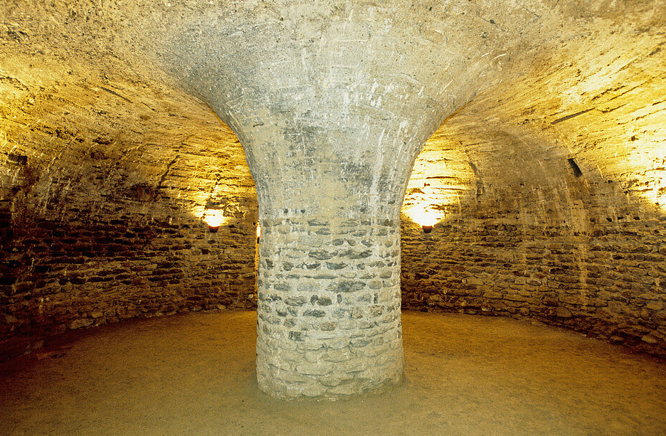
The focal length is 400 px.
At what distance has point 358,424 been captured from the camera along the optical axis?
124 inches

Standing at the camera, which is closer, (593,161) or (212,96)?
(212,96)

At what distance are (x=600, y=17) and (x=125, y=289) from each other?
23.0 feet

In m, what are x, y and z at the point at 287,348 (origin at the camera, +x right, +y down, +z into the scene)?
(-0.39, 1.12, 3.47)

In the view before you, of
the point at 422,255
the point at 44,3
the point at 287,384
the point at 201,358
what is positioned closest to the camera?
the point at 44,3

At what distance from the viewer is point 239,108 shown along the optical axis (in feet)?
11.5

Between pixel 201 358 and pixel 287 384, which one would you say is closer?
pixel 287 384

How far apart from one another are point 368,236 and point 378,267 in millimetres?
293

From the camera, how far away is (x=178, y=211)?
23.2 feet

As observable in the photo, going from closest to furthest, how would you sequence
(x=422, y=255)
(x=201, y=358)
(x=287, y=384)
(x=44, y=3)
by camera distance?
(x=44, y=3)
(x=287, y=384)
(x=201, y=358)
(x=422, y=255)

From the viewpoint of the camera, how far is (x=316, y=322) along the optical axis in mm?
3409

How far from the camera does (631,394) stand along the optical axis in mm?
3775

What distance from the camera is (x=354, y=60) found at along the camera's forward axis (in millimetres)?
3098

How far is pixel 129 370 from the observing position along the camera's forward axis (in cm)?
437

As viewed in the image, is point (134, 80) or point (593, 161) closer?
point (134, 80)

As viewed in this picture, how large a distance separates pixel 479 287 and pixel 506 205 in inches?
59.0

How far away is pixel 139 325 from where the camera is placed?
6.26 meters

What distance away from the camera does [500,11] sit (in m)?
2.88

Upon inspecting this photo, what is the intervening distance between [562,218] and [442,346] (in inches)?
103

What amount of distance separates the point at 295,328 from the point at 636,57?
12.1 feet

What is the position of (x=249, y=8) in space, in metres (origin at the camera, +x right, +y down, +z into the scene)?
(-0.60, -1.50, 2.78)

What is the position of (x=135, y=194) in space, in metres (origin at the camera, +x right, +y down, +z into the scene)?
(-3.23, -0.39, 6.42)

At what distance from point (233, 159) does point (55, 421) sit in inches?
173
